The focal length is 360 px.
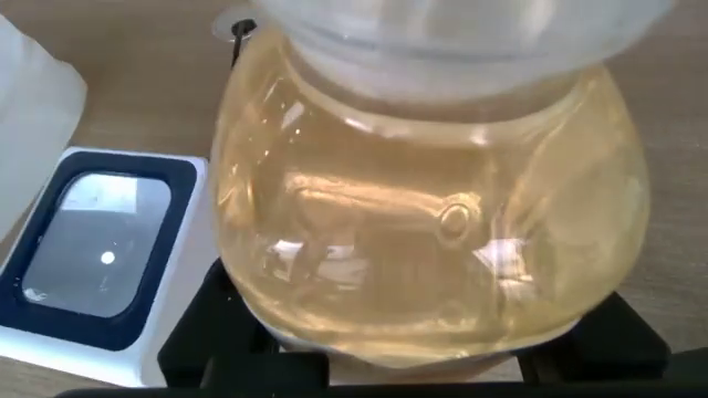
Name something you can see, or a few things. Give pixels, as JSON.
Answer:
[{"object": "bottle", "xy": [431, 221]}]

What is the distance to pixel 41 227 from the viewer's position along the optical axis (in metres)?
0.189

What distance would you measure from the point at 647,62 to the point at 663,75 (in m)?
0.014

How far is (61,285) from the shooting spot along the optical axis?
0.176 meters

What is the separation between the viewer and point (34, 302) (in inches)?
6.80

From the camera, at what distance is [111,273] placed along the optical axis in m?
0.173

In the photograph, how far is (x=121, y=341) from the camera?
0.524 feet

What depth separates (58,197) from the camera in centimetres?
19.8

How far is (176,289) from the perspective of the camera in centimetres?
17.1

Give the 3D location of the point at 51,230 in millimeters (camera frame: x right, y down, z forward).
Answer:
(-160, 19, 187)

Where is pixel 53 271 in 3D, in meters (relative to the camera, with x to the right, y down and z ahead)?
(-0.152, 0.039, 0.179)

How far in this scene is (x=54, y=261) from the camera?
0.181 metres
